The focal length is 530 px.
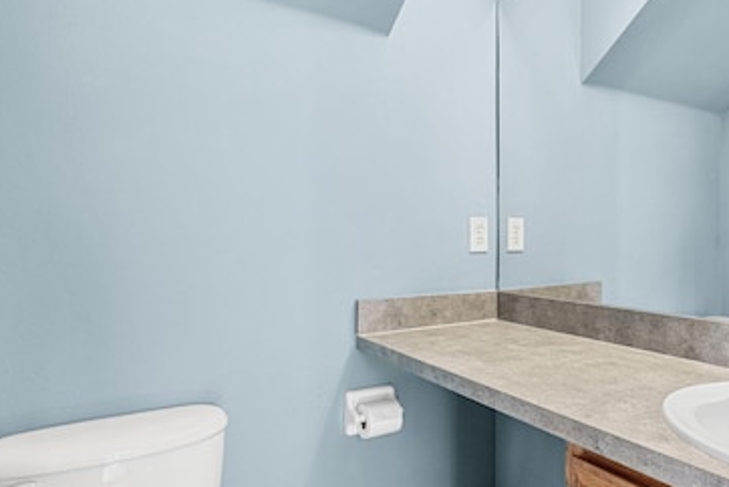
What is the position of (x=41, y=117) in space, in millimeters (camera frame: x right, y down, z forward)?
(-690, -277, 1312)

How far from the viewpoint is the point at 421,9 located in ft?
5.57

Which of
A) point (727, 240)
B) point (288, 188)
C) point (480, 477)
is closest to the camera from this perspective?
point (727, 240)

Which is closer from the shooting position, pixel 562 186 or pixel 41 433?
pixel 41 433

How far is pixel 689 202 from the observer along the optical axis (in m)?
1.25

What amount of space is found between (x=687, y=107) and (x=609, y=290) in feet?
1.79

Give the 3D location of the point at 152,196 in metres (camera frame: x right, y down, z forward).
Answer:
(-0.50, -0.12, 1.40)

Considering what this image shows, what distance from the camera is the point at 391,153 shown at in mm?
1662

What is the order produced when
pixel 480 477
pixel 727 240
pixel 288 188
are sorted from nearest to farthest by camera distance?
1. pixel 727 240
2. pixel 288 188
3. pixel 480 477

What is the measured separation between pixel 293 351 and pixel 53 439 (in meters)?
0.56

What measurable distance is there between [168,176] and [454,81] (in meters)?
0.93

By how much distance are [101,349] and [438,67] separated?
1.23 m

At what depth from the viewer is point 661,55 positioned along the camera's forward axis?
137cm

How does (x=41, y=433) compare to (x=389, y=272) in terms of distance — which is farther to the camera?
(x=389, y=272)

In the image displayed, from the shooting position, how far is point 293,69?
1.54 meters

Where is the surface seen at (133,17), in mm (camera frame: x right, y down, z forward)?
(-530, -540, 1382)

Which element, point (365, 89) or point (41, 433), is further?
point (365, 89)

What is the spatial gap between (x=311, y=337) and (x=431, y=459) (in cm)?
63

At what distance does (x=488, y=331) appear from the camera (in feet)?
5.48

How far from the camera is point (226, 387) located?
1.49m

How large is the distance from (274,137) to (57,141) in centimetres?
48

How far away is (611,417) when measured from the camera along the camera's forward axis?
86 centimetres

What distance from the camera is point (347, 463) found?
5.42 feet
